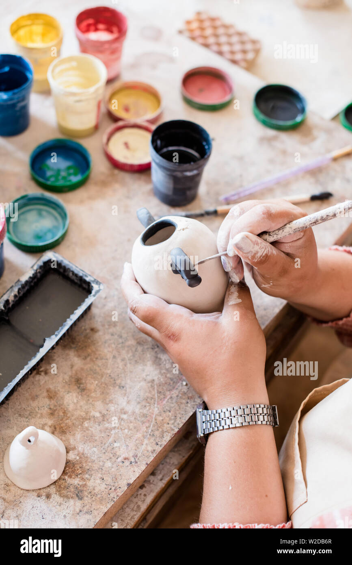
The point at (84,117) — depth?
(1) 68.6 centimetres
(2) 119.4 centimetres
(1)

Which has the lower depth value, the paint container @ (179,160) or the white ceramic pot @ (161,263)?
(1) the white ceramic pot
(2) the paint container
(1)

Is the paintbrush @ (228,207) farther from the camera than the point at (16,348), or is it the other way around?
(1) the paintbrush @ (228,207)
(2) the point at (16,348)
(1)

